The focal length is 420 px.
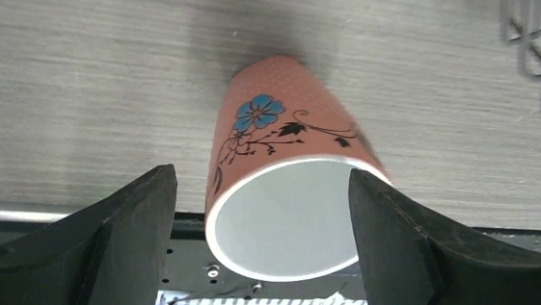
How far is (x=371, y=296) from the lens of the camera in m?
0.121

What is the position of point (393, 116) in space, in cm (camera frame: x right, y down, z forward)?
(8.3, -2.4, 28.0)

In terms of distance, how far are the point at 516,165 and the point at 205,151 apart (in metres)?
0.244

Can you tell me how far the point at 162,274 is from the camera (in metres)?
0.347

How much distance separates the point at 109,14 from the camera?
21.0 cm

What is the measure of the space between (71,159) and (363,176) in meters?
0.210

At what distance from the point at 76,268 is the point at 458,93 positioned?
262 mm

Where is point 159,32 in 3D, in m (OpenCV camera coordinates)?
(-0.060, -0.065, 0.220)

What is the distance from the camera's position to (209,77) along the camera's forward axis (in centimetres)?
24.2

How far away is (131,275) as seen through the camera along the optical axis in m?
0.103

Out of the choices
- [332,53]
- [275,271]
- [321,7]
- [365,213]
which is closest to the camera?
[365,213]

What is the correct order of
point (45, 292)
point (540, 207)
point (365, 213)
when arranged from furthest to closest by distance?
point (540, 207) > point (365, 213) > point (45, 292)

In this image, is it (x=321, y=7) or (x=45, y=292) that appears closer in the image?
(x=45, y=292)

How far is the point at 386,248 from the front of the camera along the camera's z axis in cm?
10.5

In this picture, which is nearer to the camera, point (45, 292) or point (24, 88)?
point (45, 292)

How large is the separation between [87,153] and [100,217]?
19.1cm

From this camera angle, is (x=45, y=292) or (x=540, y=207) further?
(x=540, y=207)

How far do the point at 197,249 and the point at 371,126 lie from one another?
0.168m

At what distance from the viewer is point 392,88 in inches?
10.39

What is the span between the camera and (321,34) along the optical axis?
0.233 meters

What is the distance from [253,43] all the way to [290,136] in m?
0.088

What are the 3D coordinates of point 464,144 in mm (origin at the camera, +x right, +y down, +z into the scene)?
(143, -6, 307)

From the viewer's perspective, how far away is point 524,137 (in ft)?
1.016
